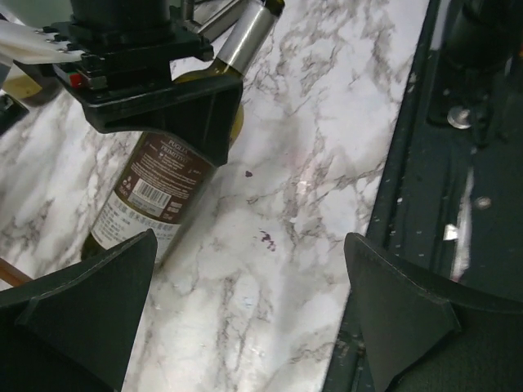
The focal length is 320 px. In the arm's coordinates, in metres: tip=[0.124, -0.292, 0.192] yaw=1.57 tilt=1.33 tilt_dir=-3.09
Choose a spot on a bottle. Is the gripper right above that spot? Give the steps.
Bottle: at (162, 181)
Going straight down, the gripper lands at: (297, 298)
Offset right in the image ≈ -0.096 m
Offset up in the image ≈ 0.081 m
Image right, in the arm's axes = (cos(yaw), sin(yaw)) = (cos(1.57), sin(1.57)) = (0.001, 1.000)
Image up, in the arm's axes = (-sin(yaw), cos(yaw)) = (-1.000, 0.001)
Move = offset right · image right + offset up · image up = -0.096 · (0.001, 1.000) + 0.081 · (-1.000, 0.001) = (-0.081, -0.096) m
New position = tip + move = (0.124, -0.292) + (-0.081, -0.096) = (0.043, -0.388) m
Length of the move = √((-0.081)² + (-0.096)²) = 0.126 m
Lined up (within 0.02 m)? 0.126 ≥ 0.02, so no
